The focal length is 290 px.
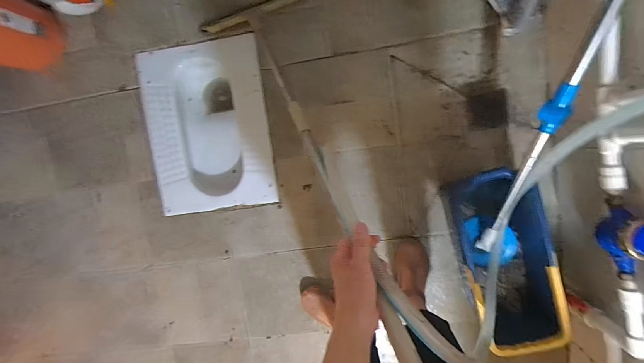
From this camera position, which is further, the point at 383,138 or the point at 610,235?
the point at 383,138

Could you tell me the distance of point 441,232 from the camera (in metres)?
0.906

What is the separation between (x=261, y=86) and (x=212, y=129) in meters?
0.270

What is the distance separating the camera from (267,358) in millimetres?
1018

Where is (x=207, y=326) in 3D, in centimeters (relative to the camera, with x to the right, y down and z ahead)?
(-39.6, 50.4, 100.3)

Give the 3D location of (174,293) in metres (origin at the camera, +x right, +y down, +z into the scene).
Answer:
(-0.513, 0.390, 1.007)

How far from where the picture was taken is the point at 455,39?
82.8 centimetres

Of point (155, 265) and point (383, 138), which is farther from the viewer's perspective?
point (155, 265)

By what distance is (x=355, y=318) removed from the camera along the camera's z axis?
12.71 inches

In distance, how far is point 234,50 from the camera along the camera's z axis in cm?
86.0

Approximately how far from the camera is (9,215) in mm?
896

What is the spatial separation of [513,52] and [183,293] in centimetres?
127.6

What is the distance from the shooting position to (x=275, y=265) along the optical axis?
0.953m

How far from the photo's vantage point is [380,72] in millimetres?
865

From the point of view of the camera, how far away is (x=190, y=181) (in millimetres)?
983

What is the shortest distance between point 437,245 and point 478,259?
12.2 cm

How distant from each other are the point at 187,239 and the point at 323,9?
2.857ft

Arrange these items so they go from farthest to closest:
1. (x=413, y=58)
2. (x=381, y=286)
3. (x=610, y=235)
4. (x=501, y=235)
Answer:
(x=413, y=58), (x=501, y=235), (x=610, y=235), (x=381, y=286)

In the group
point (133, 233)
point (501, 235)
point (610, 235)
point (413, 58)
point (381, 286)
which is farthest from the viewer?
point (133, 233)

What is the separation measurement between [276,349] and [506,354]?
703 mm

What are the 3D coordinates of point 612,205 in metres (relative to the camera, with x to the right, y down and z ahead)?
(0.610, 0.050, 0.608)

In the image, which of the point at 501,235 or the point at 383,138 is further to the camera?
the point at 383,138
